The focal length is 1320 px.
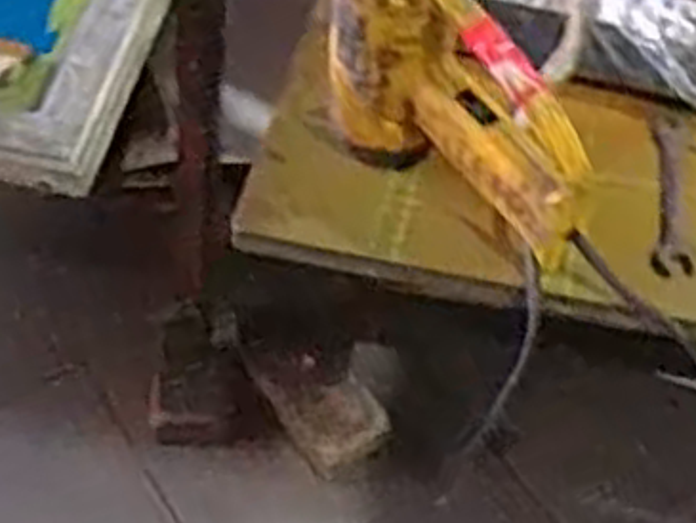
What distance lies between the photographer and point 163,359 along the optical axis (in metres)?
1.701

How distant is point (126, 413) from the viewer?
1.710 m

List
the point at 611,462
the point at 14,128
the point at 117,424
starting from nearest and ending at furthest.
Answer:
the point at 14,128 < the point at 611,462 < the point at 117,424

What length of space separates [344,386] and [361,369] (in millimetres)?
31

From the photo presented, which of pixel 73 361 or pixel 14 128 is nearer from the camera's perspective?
pixel 14 128

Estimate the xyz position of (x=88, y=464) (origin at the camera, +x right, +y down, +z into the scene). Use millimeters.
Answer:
(-330, 258, 1710)

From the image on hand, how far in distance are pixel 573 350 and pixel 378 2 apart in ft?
2.962

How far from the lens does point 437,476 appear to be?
1621 mm

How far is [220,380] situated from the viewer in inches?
66.64

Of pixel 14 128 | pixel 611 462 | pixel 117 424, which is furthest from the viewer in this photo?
pixel 117 424

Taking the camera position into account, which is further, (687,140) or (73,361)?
(73,361)

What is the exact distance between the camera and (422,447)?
164.2 cm

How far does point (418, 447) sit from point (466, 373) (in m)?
0.109

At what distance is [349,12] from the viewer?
716 millimetres

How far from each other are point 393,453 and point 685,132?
0.897 meters

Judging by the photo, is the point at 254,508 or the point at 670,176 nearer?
the point at 670,176

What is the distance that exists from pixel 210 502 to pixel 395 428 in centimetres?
25.7

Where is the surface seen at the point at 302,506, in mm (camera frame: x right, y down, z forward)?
(-57, 307, 1675)

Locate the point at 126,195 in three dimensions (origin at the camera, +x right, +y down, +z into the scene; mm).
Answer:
(-274, -82, 1640)

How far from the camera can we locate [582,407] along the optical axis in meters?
1.556

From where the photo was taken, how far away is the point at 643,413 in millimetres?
1540

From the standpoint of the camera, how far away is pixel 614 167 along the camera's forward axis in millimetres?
814

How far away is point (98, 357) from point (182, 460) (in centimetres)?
17.0
